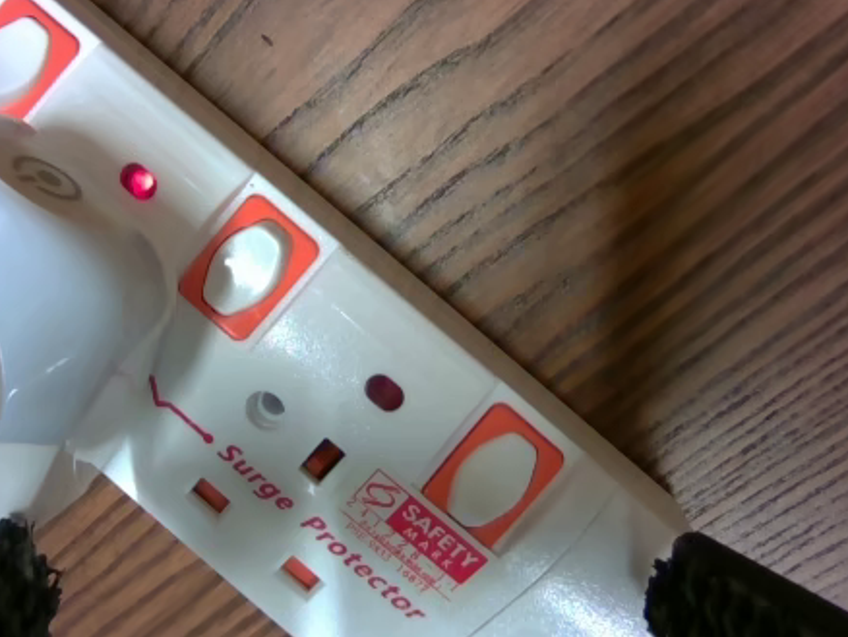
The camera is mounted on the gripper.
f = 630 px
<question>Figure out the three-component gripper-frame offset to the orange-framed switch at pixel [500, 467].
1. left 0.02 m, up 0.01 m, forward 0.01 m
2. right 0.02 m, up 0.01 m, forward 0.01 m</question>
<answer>2</answer>
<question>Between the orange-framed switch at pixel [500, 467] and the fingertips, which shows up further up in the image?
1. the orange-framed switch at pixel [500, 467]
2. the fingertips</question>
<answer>1</answer>
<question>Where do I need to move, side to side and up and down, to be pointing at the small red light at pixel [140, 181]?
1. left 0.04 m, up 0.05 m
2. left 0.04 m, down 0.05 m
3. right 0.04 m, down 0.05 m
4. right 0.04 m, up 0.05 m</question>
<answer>1</answer>
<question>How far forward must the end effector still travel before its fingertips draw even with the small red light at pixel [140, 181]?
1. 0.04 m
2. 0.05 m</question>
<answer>1</answer>
